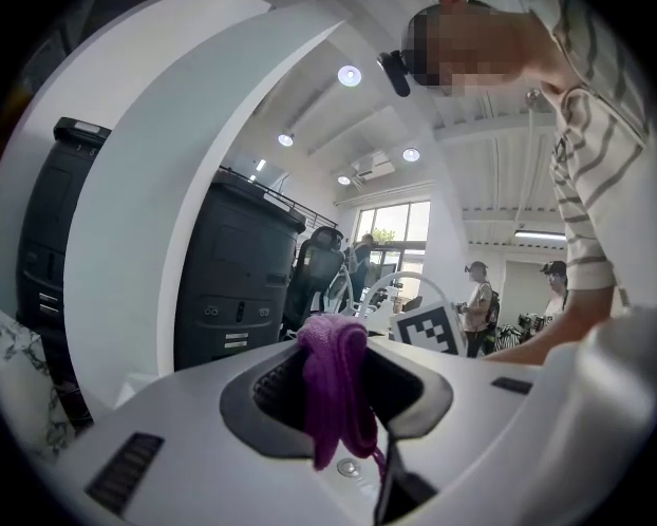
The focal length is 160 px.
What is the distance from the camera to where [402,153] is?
13.282 ft

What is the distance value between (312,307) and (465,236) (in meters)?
3.868

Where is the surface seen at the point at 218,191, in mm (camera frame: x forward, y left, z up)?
(453, 376, 242)

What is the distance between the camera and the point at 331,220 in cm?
702.9

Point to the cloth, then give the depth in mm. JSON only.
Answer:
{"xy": [333, 390], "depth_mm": 76}

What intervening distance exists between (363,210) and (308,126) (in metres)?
3.888

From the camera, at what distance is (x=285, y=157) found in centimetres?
511.5

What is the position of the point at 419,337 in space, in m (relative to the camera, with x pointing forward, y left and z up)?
(0.142, -0.093, -0.077)

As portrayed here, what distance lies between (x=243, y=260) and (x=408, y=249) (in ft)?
17.766

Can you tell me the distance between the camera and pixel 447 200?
6.678ft

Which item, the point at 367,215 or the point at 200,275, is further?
the point at 367,215

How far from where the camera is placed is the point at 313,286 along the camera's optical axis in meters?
1.201

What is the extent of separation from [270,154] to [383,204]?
462.2 centimetres

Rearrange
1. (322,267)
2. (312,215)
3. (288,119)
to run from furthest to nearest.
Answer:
(312,215) → (288,119) → (322,267)

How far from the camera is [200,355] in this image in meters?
0.452

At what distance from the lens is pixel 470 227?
2610 millimetres

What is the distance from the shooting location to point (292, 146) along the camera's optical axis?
5041 millimetres

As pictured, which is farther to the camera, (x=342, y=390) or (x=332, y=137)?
(x=332, y=137)
